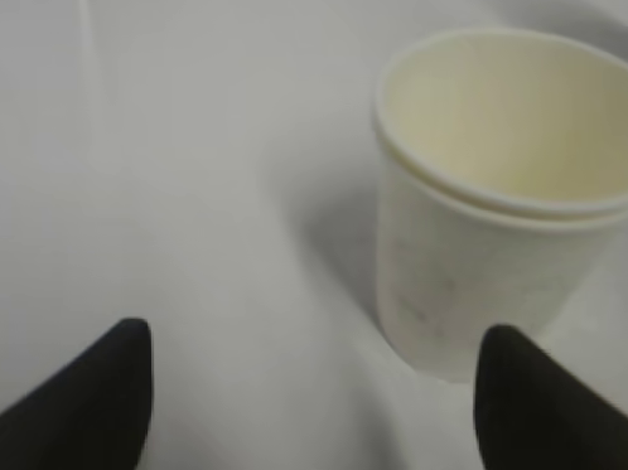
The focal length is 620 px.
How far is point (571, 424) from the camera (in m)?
0.084
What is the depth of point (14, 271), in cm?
21.4
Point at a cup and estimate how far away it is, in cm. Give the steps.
Position in the image: (523, 150)
Edges: (377, 300), (595, 49)
Apparent size = √((595 - 377)² + (300 - 49)²) = 332 px
Real size ≈ 9.6 cm
Distance = focal length · real size / apparent size = 620 · 9.6 / 332 = 17.9 cm
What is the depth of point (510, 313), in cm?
16.0
